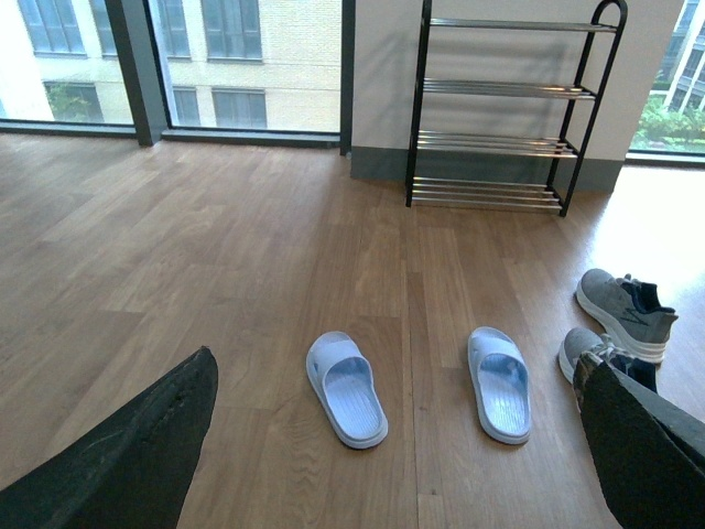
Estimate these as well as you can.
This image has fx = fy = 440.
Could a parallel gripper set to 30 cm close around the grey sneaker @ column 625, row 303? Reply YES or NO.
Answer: YES
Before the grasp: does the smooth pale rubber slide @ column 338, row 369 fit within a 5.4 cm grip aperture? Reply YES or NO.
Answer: NO
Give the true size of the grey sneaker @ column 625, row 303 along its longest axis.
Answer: 19.0 cm
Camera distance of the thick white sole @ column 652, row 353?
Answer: 80.3 cm
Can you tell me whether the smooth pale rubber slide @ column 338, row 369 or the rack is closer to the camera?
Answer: the smooth pale rubber slide
